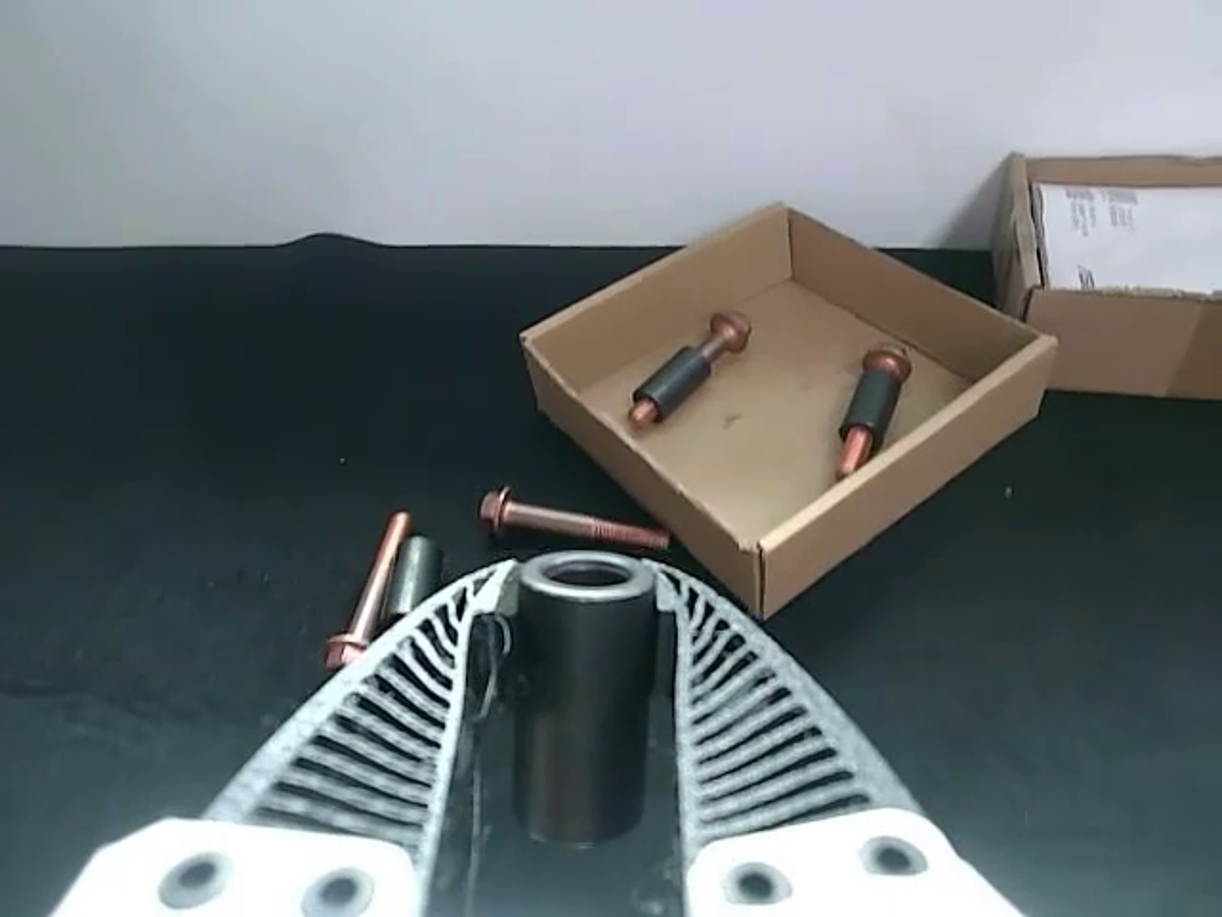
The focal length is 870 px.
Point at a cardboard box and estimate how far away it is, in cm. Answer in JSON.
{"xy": [915, 472], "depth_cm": 30.9}
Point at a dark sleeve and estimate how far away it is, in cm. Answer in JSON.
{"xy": [583, 707], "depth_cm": 11.8}
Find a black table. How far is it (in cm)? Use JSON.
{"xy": [172, 423], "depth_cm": 42.7}
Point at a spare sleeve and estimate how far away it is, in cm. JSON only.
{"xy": [411, 575], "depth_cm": 31.4}
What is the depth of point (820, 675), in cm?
28.6
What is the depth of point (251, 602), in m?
0.339
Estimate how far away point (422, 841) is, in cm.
8.2
